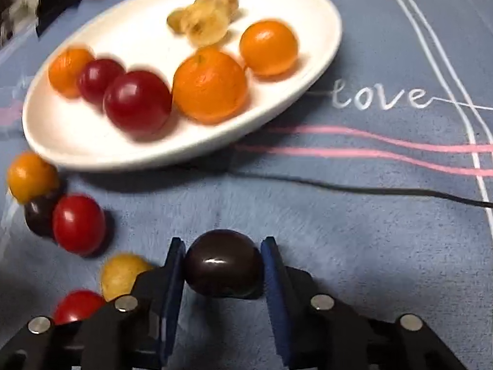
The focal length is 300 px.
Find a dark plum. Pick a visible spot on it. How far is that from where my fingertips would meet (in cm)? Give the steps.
Where the fingertips would meet: pixel (228, 253), depth ≈ 12.9 cm
Dark plum: pixel (223, 264), depth ≈ 10.7 cm
Ahead = object depth − fingertip depth = 10.7 − 12.9 = -2.2 cm
Right of the fingertips ≈ -0.2 cm
Down from the fingertips ≈ -0.2 cm
Total distance = √(ahead² + right² + down²) = √((-2.2)² + (-0.2)² + (-0.2)²) = 2.2 cm
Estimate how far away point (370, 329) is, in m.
0.067
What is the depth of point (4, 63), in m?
0.378
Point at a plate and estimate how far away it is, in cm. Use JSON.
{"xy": [132, 157], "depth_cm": 13.2}
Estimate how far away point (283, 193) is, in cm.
14.2
